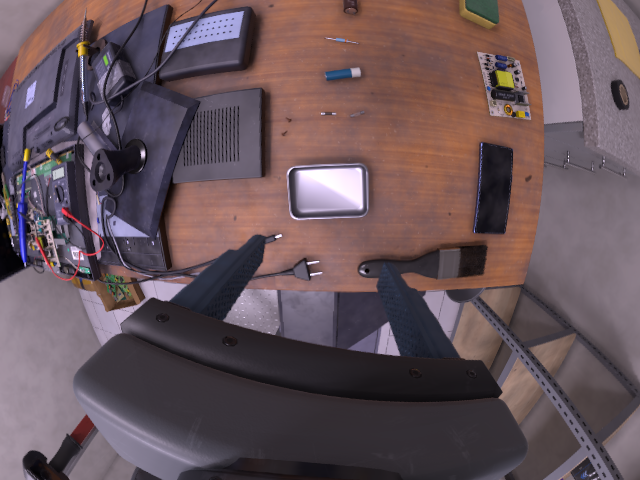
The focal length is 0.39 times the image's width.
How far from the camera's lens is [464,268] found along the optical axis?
358 millimetres

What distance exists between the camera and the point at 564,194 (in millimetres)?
778

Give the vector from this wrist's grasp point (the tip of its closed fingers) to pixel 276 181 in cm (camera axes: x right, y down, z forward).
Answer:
(-6.5, -10.3, 14.1)

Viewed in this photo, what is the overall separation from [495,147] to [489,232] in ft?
0.46

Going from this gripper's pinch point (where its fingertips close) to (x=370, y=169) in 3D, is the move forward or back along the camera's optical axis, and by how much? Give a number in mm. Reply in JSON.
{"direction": "forward", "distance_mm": 131}

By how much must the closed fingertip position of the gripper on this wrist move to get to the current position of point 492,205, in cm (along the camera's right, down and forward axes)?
(27.5, -7.4, 12.5)

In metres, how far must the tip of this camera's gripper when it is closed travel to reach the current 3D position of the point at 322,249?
0.17

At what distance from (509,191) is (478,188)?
0.07 metres

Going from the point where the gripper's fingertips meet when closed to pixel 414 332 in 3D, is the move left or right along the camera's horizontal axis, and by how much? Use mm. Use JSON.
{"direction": "right", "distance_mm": 47}

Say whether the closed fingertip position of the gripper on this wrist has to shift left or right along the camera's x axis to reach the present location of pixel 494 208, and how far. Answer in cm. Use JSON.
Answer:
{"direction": "right", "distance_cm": 28.0}

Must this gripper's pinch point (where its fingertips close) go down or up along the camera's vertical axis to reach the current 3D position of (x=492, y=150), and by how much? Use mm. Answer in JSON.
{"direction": "up", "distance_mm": 158}

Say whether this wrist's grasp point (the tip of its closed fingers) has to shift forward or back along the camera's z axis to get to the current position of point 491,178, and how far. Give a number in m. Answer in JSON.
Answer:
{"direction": "forward", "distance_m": 0.113}

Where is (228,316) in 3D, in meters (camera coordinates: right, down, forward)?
(-0.445, 0.372, 1.118)

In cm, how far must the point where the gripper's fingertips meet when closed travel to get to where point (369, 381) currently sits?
14.7

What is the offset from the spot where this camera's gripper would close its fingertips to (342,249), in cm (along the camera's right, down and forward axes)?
(3.1, -0.4, 16.6)

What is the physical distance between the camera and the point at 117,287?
1.33 metres

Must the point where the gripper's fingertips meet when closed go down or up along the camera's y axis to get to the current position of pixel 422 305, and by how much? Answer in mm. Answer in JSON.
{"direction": "down", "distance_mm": 21}

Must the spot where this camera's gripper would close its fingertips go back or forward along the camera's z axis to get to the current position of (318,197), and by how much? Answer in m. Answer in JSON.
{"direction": "forward", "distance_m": 0.143}

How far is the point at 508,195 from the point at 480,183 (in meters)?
0.06

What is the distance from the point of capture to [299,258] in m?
0.38
